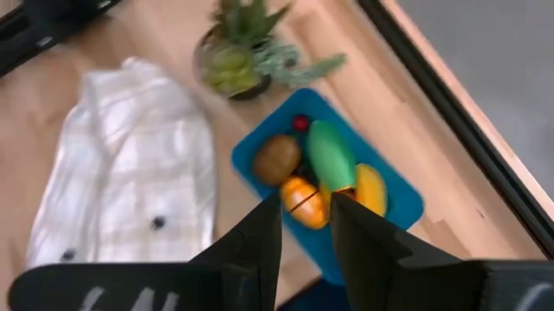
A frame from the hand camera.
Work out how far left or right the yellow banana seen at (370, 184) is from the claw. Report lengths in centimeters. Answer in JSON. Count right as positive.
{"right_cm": 8.9}
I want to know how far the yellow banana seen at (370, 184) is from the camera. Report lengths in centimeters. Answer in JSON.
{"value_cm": 32.4}
